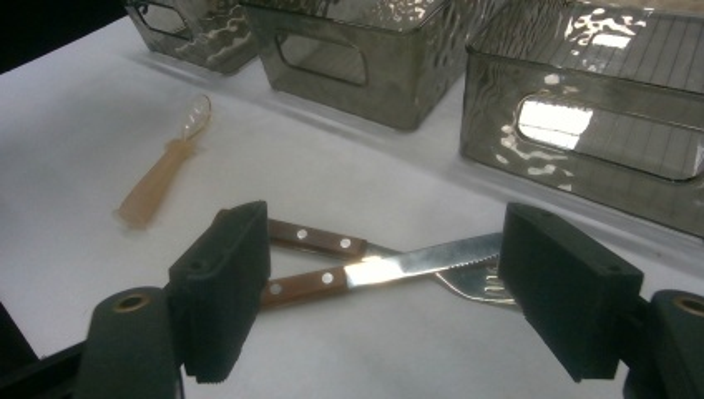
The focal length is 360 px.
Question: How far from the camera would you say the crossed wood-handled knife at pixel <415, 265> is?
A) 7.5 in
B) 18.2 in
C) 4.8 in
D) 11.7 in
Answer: A)

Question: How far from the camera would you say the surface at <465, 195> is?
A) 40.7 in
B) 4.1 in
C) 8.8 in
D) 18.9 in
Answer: C)

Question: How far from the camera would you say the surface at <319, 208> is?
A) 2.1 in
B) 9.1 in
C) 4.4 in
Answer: B)

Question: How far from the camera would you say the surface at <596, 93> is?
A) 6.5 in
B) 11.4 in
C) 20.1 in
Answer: A)

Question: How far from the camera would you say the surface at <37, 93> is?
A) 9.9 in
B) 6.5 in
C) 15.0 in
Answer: C)

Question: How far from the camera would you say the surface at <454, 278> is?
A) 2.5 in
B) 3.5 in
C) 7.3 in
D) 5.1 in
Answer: C)

